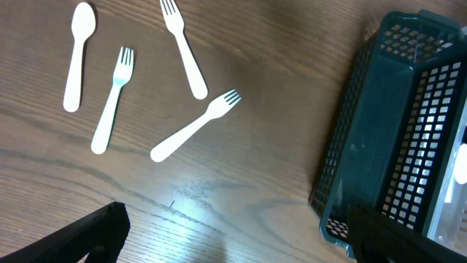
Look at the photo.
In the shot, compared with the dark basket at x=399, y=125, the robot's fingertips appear lower.
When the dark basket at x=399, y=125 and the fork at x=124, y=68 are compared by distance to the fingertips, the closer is the fork.
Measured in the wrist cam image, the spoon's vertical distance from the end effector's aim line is 6cm up.
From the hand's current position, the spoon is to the left.
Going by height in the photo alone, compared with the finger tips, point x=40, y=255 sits lower.
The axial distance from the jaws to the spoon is 32cm.
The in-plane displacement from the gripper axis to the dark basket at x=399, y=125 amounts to 26cm right and 8cm down.
